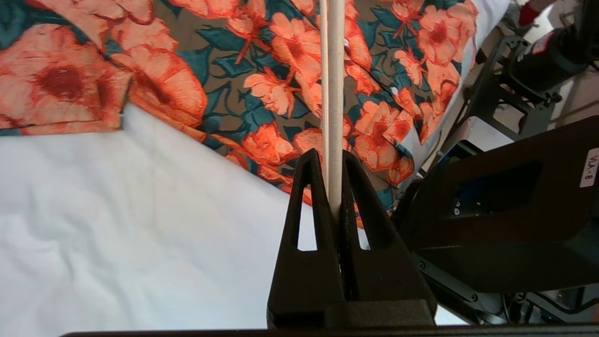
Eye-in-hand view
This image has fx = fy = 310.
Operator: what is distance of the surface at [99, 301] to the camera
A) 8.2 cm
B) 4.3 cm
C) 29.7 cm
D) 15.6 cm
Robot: C) 29.7 cm
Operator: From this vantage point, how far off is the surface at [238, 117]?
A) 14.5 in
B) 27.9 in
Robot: A) 14.5 in
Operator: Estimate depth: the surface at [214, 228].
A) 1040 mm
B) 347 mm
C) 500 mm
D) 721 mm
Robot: B) 347 mm
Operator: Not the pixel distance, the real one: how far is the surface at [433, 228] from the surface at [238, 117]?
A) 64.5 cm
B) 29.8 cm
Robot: B) 29.8 cm
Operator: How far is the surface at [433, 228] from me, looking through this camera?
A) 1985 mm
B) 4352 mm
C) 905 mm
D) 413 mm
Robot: D) 413 mm
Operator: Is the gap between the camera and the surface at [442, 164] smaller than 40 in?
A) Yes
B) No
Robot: A) Yes
